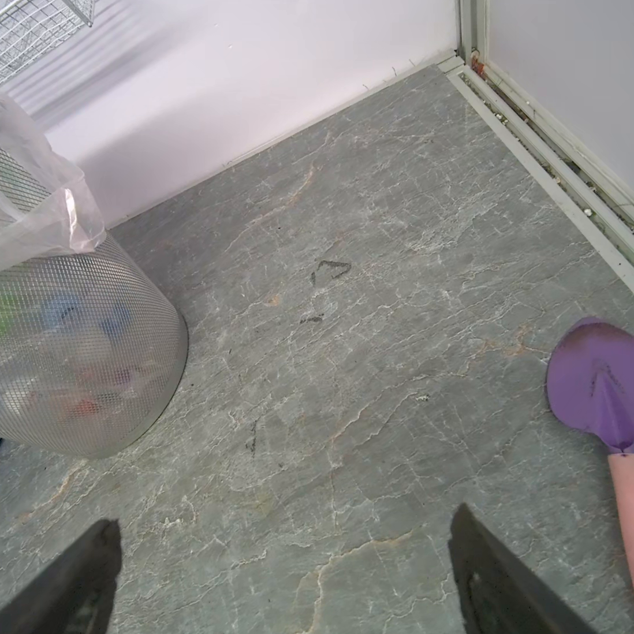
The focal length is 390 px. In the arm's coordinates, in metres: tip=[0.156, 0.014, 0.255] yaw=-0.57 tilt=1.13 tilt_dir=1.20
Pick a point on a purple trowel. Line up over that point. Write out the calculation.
Purple trowel: pixel (605, 381)
Where the gripper would land: (418, 590)
Gap right in the image: about 0.155 m
Gap up in the image: about 0.110 m
Image right, in the arm's axes = (cos(yaw), sin(yaw)) = (cos(-0.57), sin(-0.57)) = (0.842, -0.540)
Image up, in the arm's axes = (-sin(yaw), cos(yaw)) = (0.540, 0.842)
Move = gap right * image right + gap up * image up = 0.155 * (0.842, -0.540) + 0.110 * (0.540, 0.842) = (0.190, 0.009) m
Goal = tip + move = (0.156, 0.014) + (0.190, 0.009) = (0.346, 0.023) m
Distance to move = sqrt(0.190^2 + 0.009^2) = 0.190 m
Lined up before moving (within 0.02 m)? 0.190 >= 0.02, so no
